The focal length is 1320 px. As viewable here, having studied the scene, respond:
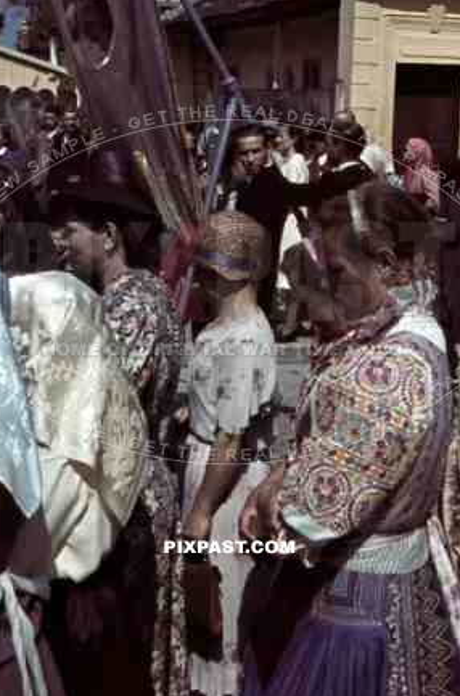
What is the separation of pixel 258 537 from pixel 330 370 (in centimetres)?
50

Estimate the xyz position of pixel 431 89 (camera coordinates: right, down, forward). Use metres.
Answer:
(2.20, -2.82, 14.26)

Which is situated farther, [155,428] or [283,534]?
[155,428]

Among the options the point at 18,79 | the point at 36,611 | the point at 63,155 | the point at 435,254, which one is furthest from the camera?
the point at 18,79

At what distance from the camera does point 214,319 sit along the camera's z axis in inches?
151

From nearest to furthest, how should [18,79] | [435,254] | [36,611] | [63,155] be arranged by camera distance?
1. [36,611]
2. [435,254]
3. [63,155]
4. [18,79]

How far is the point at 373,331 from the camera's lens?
8.88 feet

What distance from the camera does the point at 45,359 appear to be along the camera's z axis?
106 inches

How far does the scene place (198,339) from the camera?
3.78m

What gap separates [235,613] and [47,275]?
1559mm

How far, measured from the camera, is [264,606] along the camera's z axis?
131 inches

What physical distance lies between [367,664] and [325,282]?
2.77 ft

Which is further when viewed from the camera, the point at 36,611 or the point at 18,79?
the point at 18,79

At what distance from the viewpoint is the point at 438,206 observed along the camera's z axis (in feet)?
15.3

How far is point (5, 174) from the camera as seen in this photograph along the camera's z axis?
496cm

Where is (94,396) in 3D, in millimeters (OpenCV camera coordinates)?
(-278, 99, 2698)

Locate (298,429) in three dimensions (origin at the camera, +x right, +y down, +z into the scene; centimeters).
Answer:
(15, 18, 288)

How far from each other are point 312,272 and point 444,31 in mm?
11775

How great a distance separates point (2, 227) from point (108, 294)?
43.2 inches

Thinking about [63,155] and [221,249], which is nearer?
[221,249]

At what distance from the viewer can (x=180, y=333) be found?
3642 mm

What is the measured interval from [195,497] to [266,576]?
1.02 feet

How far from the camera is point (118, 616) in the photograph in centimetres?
310
